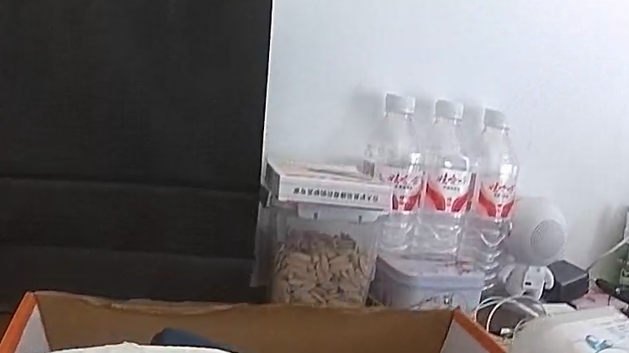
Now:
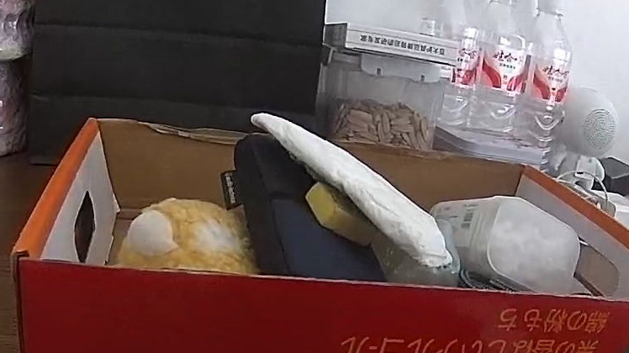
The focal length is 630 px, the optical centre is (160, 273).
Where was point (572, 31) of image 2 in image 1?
[522, 139]
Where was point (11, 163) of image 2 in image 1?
out of view
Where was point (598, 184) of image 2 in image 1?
[547, 293]
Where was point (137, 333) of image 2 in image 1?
out of view
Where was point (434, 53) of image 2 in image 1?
[367, 200]
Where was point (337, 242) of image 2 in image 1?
out of view
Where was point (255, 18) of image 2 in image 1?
[193, 167]
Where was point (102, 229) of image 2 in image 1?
out of view
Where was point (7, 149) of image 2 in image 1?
out of view
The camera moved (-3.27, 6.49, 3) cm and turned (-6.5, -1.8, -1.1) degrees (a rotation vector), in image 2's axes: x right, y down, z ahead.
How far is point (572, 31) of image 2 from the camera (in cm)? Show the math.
Same point in image 1: (522, 139)
Lens distortion: too large to triangulate
Estimated depth ≈ 59.7 cm
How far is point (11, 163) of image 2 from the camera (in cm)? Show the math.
Same point in image 1: out of view, so can't triangulate
Estimated depth ≈ 56.3 cm
